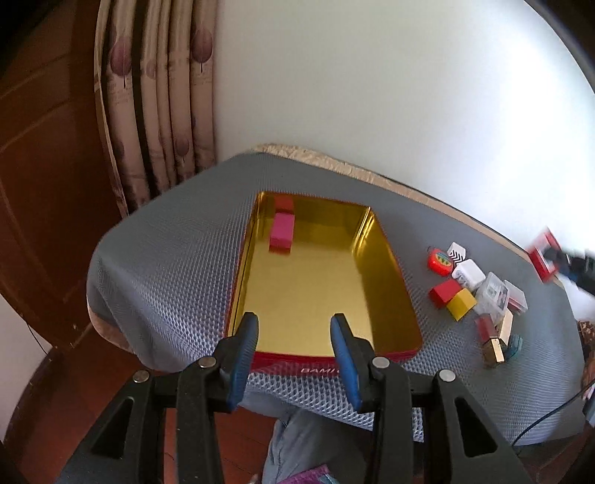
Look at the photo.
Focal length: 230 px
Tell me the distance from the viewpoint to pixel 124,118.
0.417 m
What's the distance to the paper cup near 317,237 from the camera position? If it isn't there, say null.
null
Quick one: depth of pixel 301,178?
0.497 m
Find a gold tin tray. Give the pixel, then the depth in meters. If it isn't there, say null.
394,298, 0.243 m
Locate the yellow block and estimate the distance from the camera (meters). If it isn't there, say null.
461,303, 0.254 m
